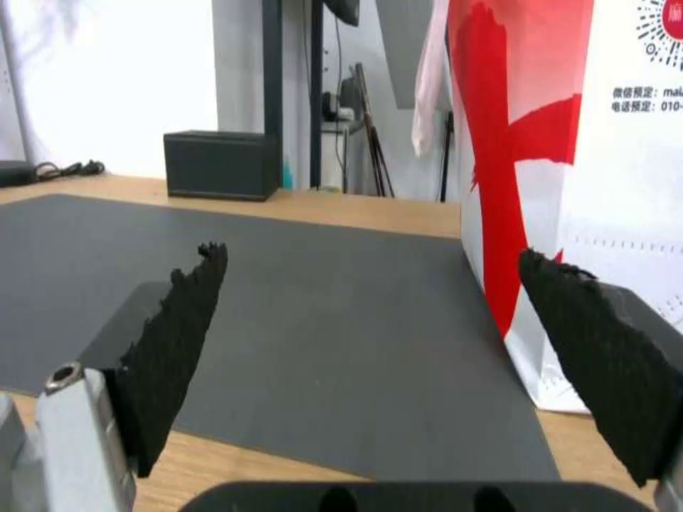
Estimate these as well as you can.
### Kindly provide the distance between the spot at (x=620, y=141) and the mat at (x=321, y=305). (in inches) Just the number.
10.5

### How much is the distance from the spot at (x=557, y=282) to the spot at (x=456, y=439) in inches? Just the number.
5.8

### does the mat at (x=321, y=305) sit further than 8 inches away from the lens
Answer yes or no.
Yes

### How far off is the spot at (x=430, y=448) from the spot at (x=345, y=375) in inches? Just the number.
3.2

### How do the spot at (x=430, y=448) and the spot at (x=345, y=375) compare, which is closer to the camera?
spot at (x=430, y=448)

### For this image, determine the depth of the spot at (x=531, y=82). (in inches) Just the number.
8.8

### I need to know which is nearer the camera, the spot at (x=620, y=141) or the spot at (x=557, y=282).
spot at (x=557, y=282)

